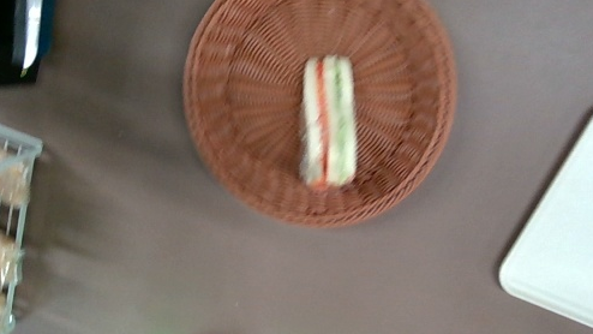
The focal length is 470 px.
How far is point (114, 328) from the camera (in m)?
0.708
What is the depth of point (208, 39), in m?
0.501
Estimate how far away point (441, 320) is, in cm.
63.2
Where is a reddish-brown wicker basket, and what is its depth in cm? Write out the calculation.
Pixel: (306, 4)
Endpoints: (185, 88), (455, 88)
Span in pixels = 455 - 185 = 270 px
Actual span ~ 29.0 cm
Distance from the camera = focal length * actual span / span in pixels = 470 * 29.0 / 270 = 50.5 cm
